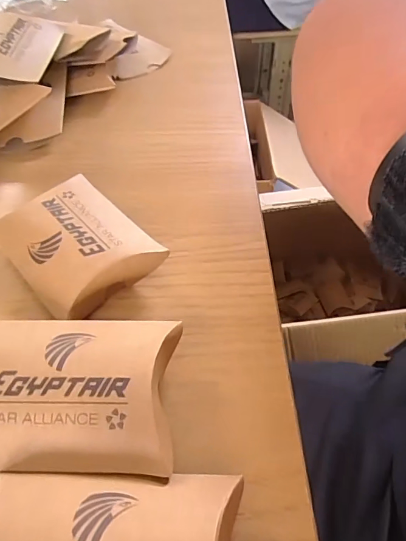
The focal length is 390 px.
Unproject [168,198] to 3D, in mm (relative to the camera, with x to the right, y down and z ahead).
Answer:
(-20, -41, 223)

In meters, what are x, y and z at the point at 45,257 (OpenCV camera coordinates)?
(-0.070, -0.006, 0.174)

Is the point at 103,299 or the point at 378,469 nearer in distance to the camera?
the point at 103,299

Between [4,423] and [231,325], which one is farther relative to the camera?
[231,325]

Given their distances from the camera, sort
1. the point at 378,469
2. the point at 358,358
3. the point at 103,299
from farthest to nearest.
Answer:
the point at 358,358, the point at 378,469, the point at 103,299

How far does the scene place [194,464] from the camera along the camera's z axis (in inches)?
5.14

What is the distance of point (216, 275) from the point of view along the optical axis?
185mm

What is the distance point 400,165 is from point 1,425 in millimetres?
145

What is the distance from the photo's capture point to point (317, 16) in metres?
0.23

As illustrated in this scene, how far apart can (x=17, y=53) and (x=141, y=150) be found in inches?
3.87

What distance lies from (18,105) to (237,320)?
7.67 inches

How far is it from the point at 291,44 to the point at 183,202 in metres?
1.40

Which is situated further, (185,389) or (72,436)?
(185,389)

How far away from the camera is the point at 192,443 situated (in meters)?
0.14

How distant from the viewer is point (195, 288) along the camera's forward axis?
0.593 feet

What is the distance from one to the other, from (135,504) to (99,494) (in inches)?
0.46

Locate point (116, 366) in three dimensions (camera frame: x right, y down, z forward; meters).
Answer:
(-0.030, 0.033, 0.135)

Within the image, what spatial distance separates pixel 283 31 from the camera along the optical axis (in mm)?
1344

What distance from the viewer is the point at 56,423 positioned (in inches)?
4.96

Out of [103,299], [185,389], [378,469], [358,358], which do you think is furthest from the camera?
[358,358]

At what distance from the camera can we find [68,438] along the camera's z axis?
12.5 centimetres

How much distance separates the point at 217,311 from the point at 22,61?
0.20m

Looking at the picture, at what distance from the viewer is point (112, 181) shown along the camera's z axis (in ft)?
0.76
